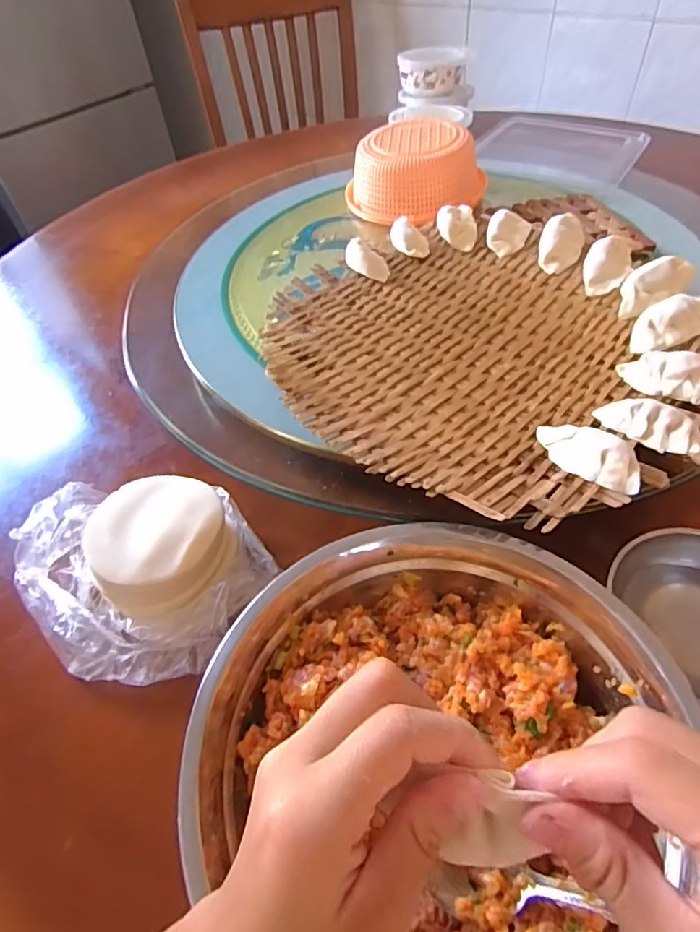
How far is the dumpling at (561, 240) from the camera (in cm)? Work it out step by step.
Edge pixels: (559, 214), (559, 274)
Physical size ≈ 6.0 cm
Size in pixels = 274 − 214 = 60 px
Focal length ≈ 530 px
Distance = focal length × physical size ÷ size in pixels = 530 × 6.0 ÷ 60 = 53.0 cm
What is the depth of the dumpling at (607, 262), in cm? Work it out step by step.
Edge pixels: (607, 236), (607, 294)
Physical size ≈ 5.5 cm
Size in pixels = 294 − 236 = 58 px
Distance = focal length × physical size ÷ size in pixels = 530 × 5.5 ÷ 58 = 50.3 cm
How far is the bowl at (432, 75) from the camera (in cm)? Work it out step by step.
Edge pixels: (396, 60), (468, 60)
Physical size ≈ 12.0 cm
Size in pixels = 468 − 396 = 72 px
Distance = focal length × physical size ÷ size in pixels = 530 × 12.0 ÷ 72 = 88.3 cm
